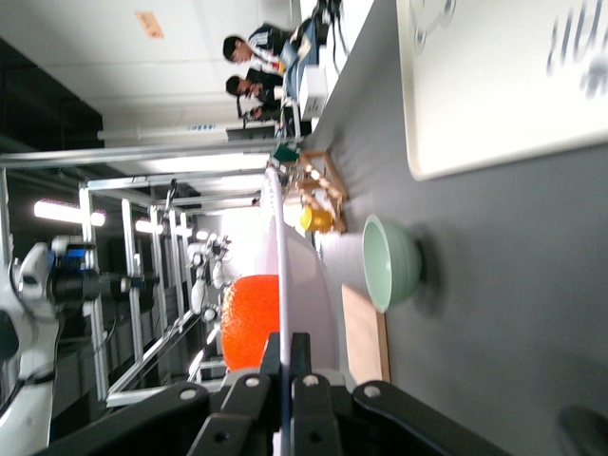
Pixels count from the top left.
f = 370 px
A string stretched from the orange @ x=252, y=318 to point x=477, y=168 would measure 27.0 centimeters.
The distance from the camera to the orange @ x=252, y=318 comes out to 20.1 centimeters.
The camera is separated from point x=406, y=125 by 47.9 centimeters.
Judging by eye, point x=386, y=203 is 62.8 centimeters from the camera.
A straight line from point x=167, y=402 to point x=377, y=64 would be 62.1 centimeters long.
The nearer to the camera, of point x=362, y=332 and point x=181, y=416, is point x=181, y=416.
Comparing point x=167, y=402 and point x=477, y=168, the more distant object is point x=477, y=168.
